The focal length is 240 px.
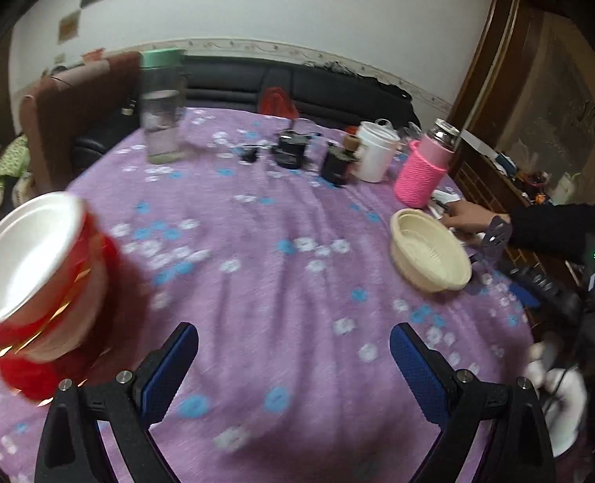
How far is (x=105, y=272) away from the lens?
0.164 meters

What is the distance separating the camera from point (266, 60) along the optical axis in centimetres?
121.6

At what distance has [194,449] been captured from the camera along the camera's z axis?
0.124m

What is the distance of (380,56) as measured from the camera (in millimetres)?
1233

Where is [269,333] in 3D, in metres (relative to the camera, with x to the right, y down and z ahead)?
(-0.027, 0.088, 0.219)

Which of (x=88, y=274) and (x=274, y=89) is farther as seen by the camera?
(x=274, y=89)

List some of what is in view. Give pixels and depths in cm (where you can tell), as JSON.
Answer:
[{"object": "green lid", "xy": [162, 58]}, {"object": "cream bowl", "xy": [431, 254], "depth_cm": 36.0}, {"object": "pink knitted bottle", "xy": [425, 171], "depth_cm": 39.1}, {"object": "white cup", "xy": [376, 156], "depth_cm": 43.0}, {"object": "purple flowered tablecloth", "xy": [279, 289], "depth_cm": 25.5}]

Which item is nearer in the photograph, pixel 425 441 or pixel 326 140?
pixel 425 441

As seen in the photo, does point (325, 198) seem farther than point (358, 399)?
Yes

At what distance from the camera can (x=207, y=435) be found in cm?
13.7

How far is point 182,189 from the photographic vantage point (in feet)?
1.089

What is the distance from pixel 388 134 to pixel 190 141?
407mm

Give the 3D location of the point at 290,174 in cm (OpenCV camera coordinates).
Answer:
(-1.3, -12.1, 42.4)

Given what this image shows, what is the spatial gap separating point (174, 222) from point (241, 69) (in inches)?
52.99

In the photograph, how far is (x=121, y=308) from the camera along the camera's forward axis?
189mm

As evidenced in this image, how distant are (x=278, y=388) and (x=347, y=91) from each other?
154.3 centimetres

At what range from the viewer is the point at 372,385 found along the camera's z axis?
200 mm

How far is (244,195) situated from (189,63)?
4.653 ft
